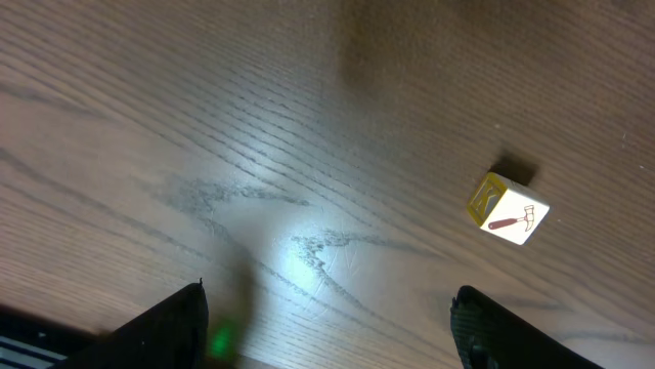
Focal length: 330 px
lateral gap from the gripper to the white-faced block near (508, 209) (millimetres; positive means right): 106
fingers to the white-faced block near (508, 209) forward along the tool axis (millimetres): 100
